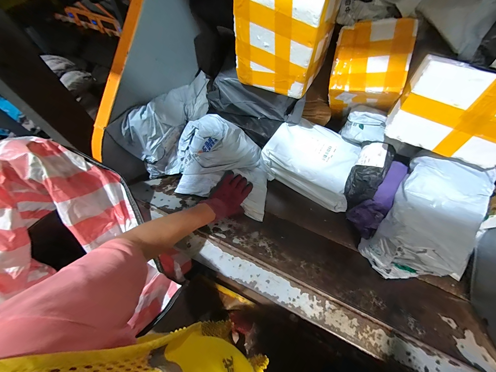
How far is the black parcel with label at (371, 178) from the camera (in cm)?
58.4
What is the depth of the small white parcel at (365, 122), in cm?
62.0
